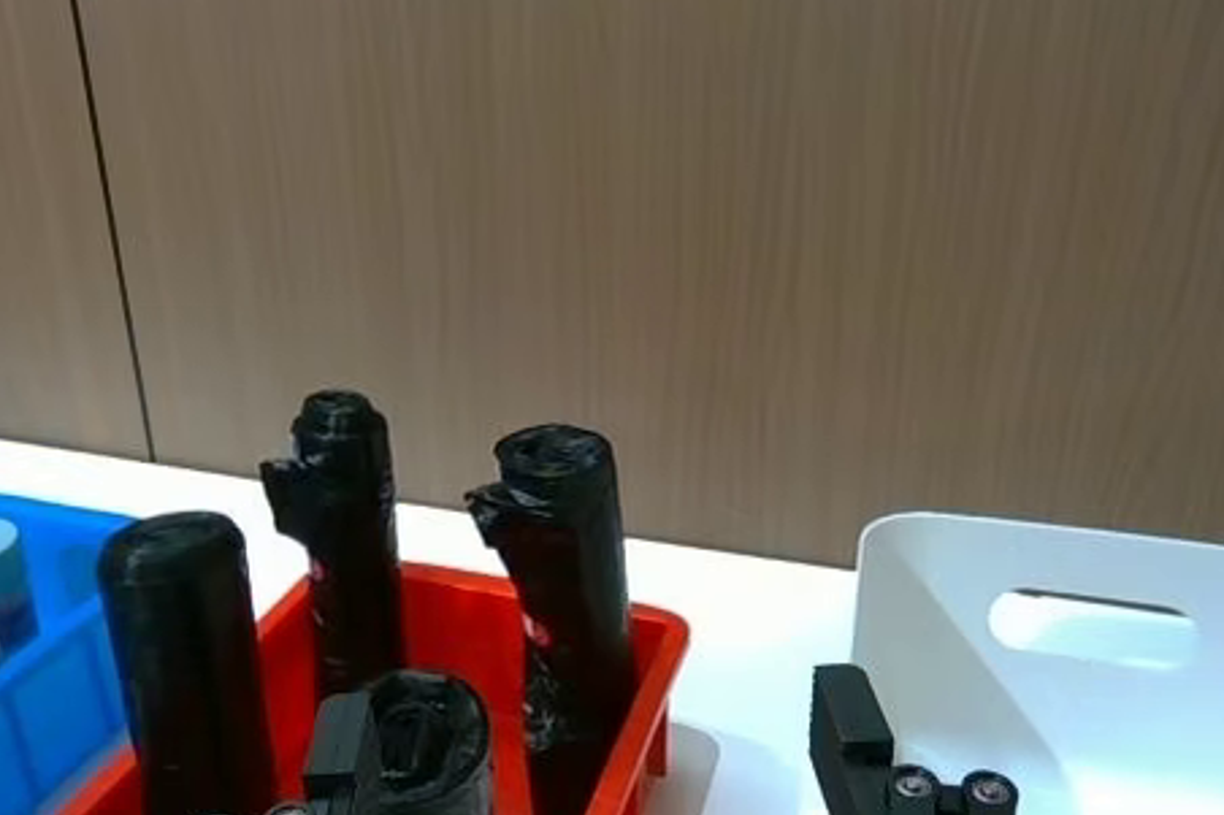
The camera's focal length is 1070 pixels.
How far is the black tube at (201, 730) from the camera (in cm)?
33.3
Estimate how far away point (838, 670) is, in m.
0.156
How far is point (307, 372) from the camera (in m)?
0.696
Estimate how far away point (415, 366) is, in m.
0.669
